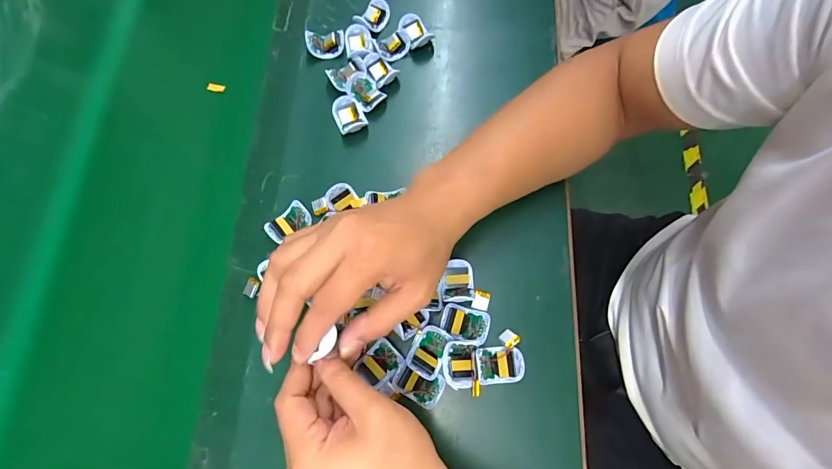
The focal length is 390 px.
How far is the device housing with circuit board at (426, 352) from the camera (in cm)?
34.3
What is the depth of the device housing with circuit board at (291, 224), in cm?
38.7
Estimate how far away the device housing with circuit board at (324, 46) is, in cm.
45.3
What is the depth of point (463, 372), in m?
0.328
